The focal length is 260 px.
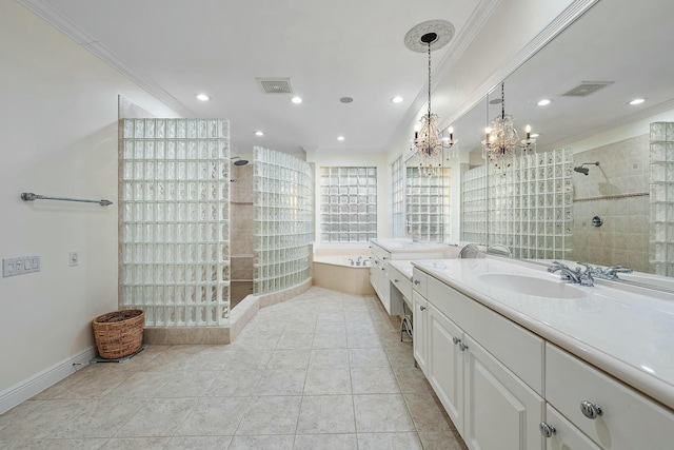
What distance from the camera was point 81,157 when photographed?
208 cm

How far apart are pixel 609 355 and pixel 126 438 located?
2002 mm

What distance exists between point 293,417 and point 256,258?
2.17 metres

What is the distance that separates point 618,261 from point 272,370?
2.09 meters

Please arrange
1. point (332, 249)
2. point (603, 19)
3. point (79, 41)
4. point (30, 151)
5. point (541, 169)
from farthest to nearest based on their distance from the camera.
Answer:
point (332, 249) > point (79, 41) > point (30, 151) > point (541, 169) > point (603, 19)

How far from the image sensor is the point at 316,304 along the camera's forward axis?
3.54 meters

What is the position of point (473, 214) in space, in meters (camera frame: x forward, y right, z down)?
(2.11, 1.09, -0.08)

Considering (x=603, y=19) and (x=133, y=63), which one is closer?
(x=603, y=19)

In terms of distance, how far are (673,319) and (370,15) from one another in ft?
7.07

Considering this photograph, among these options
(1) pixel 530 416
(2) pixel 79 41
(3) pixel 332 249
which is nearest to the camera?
(1) pixel 530 416

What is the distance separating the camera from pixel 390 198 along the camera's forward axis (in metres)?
4.83

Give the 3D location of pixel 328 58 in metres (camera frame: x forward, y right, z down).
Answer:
(2.30, -0.08, -1.45)

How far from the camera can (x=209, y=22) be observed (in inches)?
75.1

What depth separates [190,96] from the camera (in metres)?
3.00

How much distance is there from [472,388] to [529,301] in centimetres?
45

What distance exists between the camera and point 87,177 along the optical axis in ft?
7.00

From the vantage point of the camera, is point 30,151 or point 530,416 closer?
point 530,416

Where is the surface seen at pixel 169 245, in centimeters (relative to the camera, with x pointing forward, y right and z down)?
(248, -158, 19)

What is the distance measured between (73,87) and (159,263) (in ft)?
5.00

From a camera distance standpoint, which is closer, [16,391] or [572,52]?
[572,52]

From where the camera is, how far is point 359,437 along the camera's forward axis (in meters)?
1.35

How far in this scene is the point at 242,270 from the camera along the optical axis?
505 centimetres

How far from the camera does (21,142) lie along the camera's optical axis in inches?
65.9
